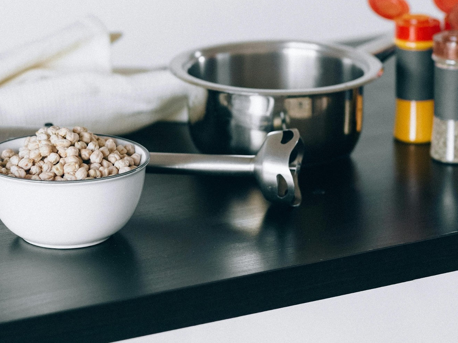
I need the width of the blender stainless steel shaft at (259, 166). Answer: 52mm
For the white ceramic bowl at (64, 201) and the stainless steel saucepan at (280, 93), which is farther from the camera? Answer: The stainless steel saucepan
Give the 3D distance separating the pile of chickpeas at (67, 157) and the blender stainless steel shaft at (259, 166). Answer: 167mm
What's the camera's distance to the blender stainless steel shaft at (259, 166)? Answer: 815mm
